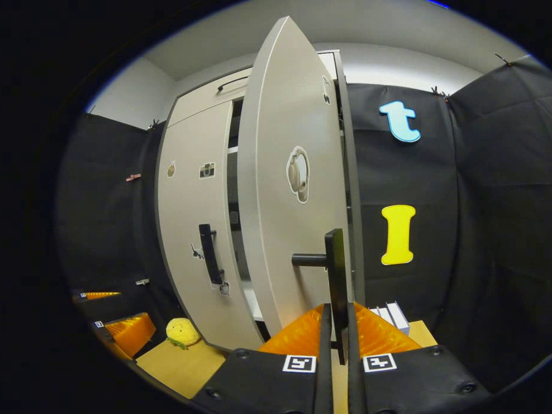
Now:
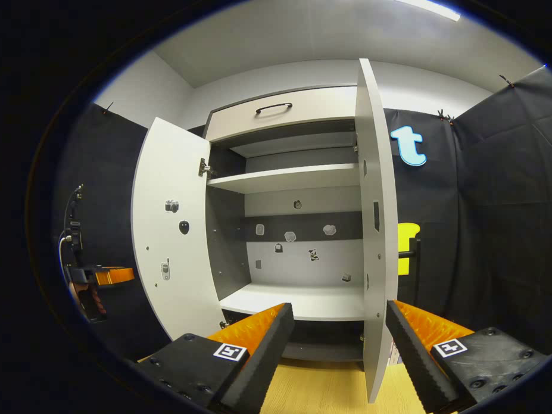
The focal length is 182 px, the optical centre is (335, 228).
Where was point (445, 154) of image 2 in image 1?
[441, 131]
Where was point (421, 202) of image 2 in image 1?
[416, 181]
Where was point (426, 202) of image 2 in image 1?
[422, 182]
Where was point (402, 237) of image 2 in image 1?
[396, 221]
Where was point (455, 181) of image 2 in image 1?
[453, 160]
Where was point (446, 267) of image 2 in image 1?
[446, 253]
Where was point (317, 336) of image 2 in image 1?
hidden
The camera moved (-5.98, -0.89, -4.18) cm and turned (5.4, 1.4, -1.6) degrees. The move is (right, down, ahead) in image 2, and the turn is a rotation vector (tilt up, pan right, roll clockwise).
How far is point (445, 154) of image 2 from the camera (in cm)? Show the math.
Match in image 1: (441, 131)
Lens distortion: too large to triangulate
Depth by eye ≈ 62.5 cm
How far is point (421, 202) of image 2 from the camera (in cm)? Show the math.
Match in image 1: (416, 181)
Lens distortion: too large to triangulate
Depth by eye ≈ 66.6 cm
